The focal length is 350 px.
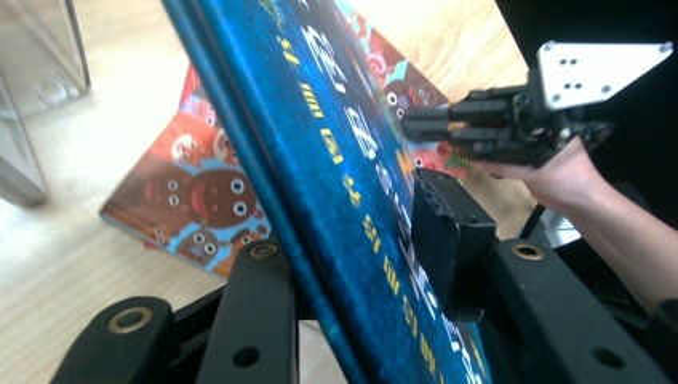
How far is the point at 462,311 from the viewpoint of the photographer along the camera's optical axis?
0.085 m

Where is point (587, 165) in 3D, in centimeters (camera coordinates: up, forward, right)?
(2.3, 29.6, 21.4)

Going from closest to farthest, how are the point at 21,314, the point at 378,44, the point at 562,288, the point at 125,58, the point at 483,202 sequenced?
1. the point at 562,288
2. the point at 21,314
3. the point at 125,58
4. the point at 378,44
5. the point at 483,202

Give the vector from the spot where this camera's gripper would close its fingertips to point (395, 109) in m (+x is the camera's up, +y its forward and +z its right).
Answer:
(0.081, 0.221, 0.044)

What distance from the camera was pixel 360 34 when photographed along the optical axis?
325 mm

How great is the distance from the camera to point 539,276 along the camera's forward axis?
0.215 feet

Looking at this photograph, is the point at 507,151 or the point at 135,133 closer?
the point at 135,133

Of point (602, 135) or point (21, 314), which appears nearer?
point (21, 314)

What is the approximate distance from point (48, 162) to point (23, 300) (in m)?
0.081

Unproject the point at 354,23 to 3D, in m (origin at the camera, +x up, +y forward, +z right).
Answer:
(0.158, 0.324, 0.014)

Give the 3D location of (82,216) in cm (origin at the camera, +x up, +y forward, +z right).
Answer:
(-1.5, 21.5, -16.1)

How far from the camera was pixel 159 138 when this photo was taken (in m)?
0.225

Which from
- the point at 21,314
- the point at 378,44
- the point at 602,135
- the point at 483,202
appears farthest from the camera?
the point at 483,202

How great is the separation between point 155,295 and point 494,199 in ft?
1.206

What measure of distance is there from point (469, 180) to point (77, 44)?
1.203 feet

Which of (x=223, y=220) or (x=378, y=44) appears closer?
(x=223, y=220)

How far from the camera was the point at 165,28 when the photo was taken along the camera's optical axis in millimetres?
258

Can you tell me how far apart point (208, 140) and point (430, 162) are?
0.212m

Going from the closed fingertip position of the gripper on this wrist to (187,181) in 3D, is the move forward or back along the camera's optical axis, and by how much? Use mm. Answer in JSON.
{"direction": "forward", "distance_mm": 118}

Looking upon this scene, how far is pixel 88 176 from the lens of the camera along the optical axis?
0.722ft

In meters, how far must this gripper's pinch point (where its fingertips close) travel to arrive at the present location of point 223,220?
0.155

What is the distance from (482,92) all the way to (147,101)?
0.280 meters

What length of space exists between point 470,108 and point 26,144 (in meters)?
0.331

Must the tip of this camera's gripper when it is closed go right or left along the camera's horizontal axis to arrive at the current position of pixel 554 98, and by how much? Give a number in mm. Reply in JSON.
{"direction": "right", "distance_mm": 141}

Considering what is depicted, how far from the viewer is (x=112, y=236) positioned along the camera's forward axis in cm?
22.2

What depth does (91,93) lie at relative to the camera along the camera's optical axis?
228mm

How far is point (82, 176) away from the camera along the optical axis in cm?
21.9
